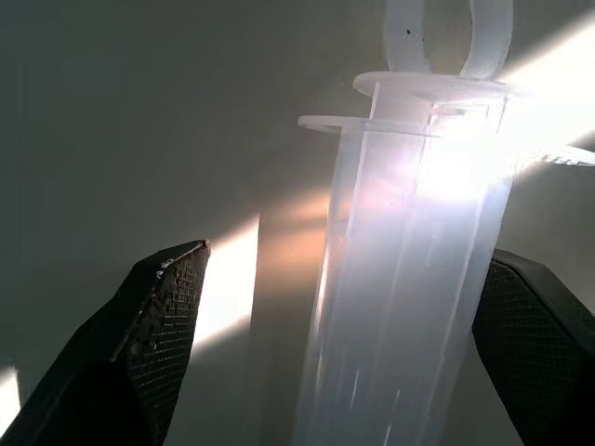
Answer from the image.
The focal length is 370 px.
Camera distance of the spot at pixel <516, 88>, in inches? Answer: Roughly 3 inches from the viewpoint.
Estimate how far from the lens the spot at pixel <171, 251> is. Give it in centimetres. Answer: Its depth is about 9 centimetres.
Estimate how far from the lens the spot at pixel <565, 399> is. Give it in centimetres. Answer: I'd estimate 6 centimetres.
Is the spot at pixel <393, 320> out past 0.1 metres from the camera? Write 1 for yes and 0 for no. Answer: 0
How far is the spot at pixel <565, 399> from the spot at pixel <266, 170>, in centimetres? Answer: I'd say 8 centimetres.
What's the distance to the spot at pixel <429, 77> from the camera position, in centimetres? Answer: 7 centimetres, roughly.
